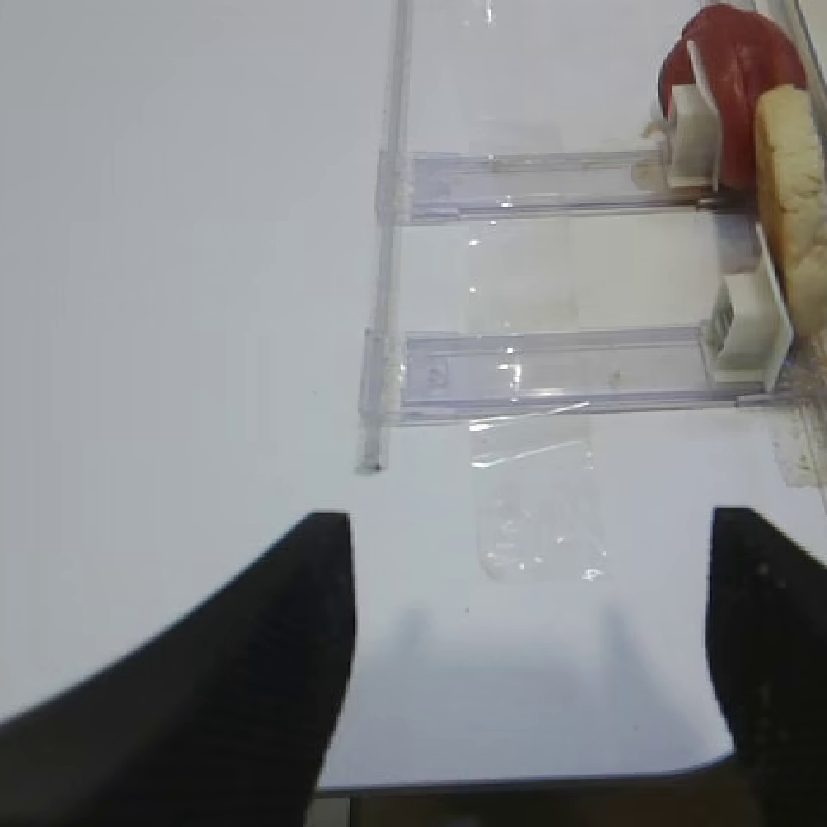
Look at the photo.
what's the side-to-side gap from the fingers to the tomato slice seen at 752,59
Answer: About 0.090 m right, I think.
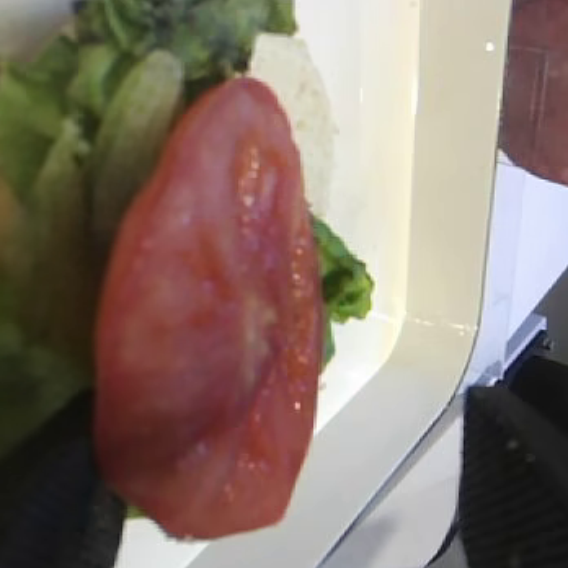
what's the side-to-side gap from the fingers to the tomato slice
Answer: About 0.012 m left, I think.
